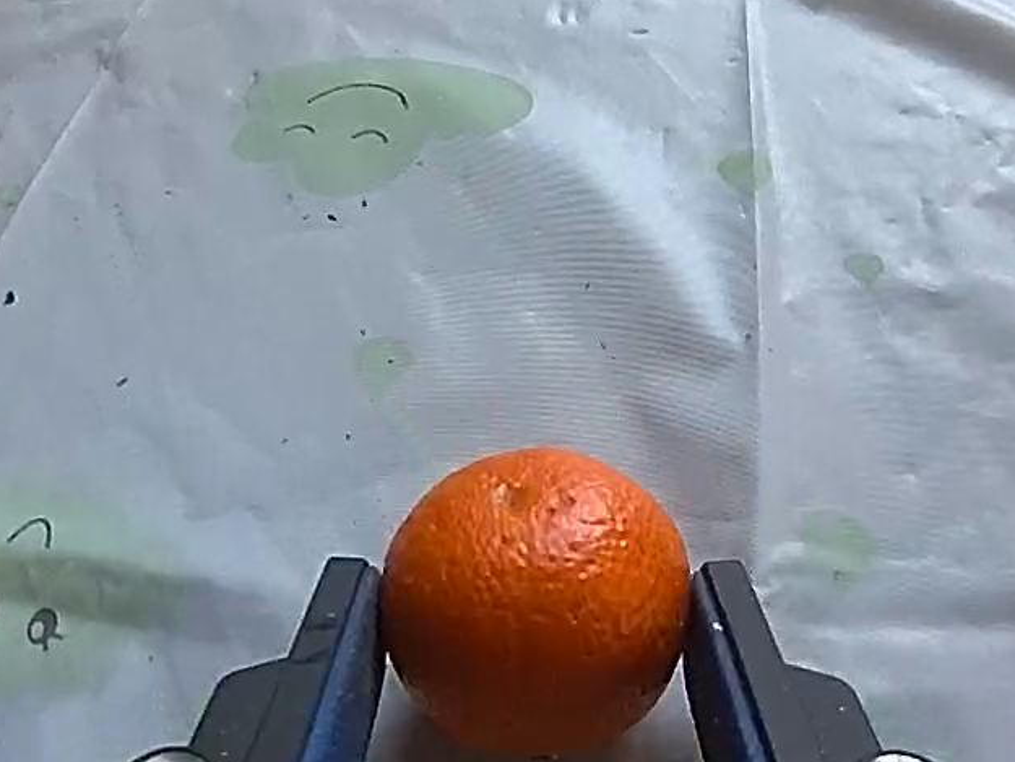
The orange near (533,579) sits 10.8 cm from the camera.
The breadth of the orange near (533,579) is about 3.6 cm.
